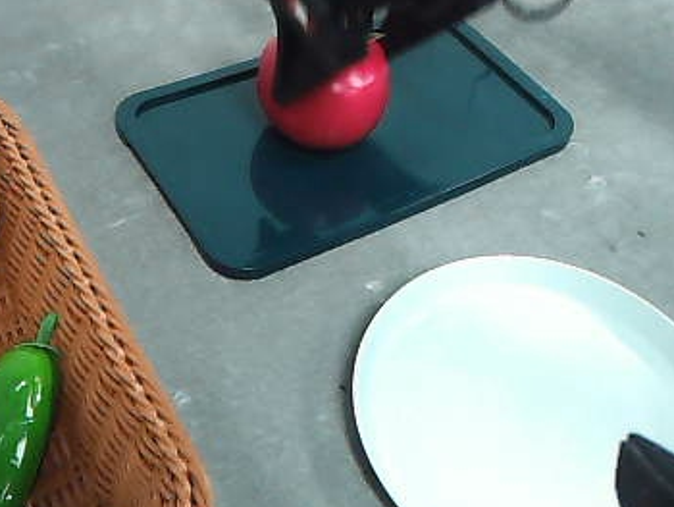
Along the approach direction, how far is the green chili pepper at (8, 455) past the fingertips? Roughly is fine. 20 centimetres.
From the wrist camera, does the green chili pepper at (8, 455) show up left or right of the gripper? Left.
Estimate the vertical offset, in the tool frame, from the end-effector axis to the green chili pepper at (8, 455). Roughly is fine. 13 centimetres down.
